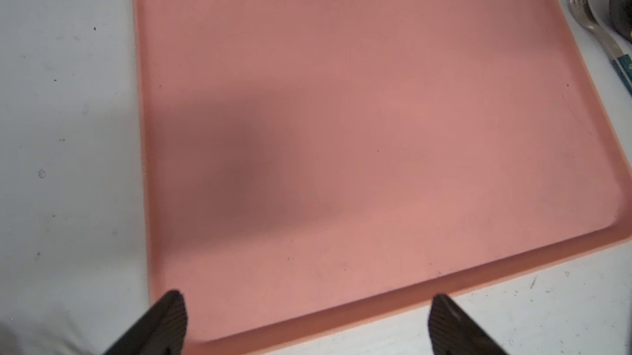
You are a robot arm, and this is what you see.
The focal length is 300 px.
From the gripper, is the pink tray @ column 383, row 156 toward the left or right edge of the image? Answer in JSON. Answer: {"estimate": "right"}
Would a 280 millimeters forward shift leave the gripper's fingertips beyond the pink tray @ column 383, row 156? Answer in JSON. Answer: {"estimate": true}
